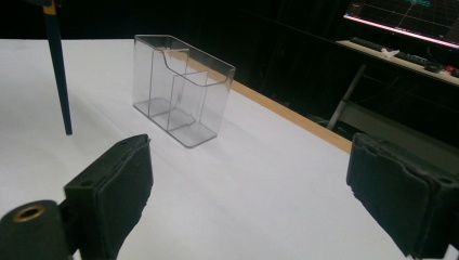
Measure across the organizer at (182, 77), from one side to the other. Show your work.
True span ≈ 12.1 cm
Edges: (164, 129), (187, 44)
Span in pixels = √((187 - 164)² + (129 - 44)²) = 88 px
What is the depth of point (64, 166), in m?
0.227
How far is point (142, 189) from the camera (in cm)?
8.2
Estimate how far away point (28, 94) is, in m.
0.306
